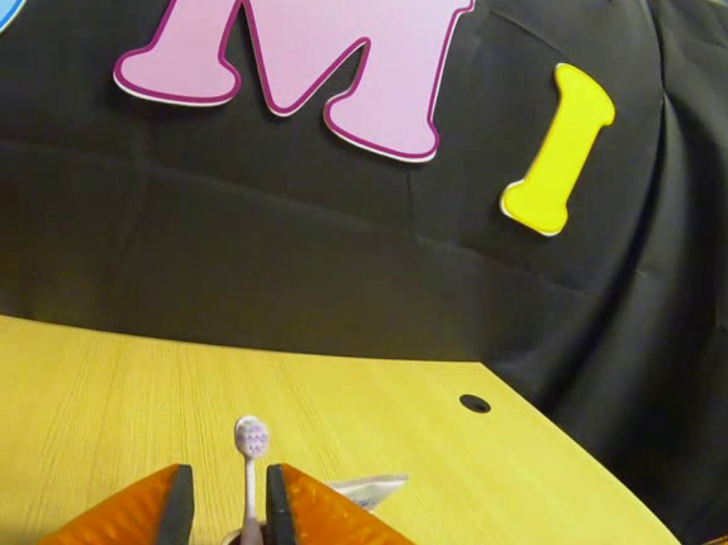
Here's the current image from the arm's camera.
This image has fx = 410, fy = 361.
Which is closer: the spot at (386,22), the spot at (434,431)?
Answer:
the spot at (386,22)
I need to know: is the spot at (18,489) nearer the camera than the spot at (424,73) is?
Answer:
yes
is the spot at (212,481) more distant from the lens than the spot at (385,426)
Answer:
no
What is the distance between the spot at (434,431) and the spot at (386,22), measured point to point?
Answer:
20.9 inches
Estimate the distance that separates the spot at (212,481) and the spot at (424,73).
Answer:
20.1 inches
